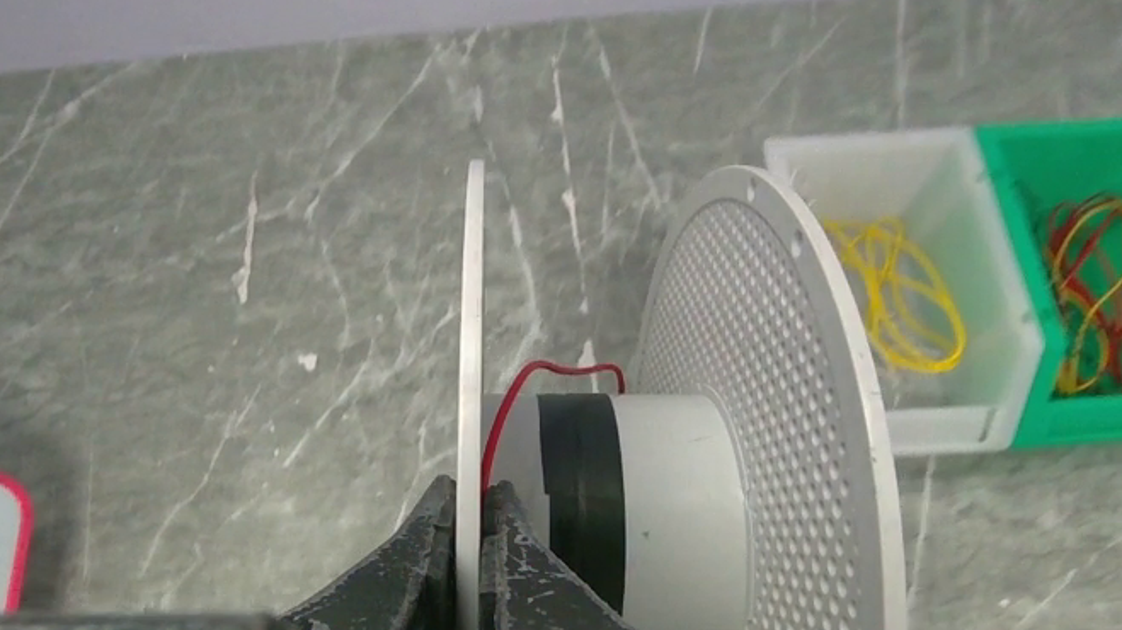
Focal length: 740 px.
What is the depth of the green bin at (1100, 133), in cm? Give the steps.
Physical size ≈ 18.2 cm
Edge pixels: (1100, 121), (1119, 439)
Apparent size = sqrt((1119 - 1100)^2 + (439 - 121)^2) = 319 px
Depth = focal length * physical size / apparent size = 740 * 18.2 / 319 = 42.2 cm
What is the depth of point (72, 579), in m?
0.429
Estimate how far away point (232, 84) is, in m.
0.555
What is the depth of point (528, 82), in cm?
54.3
